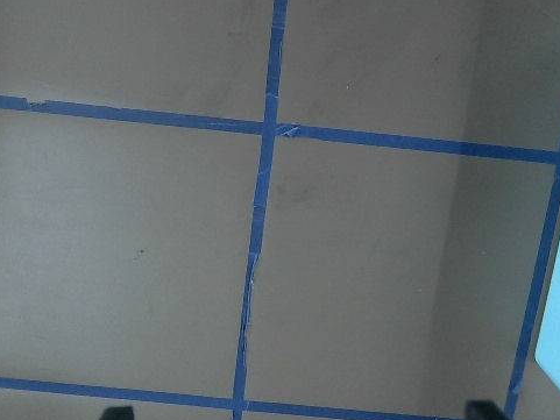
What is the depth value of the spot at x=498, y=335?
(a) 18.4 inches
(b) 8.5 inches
a

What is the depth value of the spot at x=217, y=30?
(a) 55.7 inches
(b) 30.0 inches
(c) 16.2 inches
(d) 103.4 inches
c

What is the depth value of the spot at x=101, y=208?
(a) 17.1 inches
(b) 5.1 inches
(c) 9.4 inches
a

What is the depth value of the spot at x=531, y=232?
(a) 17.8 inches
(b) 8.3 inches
a

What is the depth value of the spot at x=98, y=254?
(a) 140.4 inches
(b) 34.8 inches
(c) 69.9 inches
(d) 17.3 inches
d

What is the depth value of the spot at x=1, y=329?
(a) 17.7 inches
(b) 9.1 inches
a

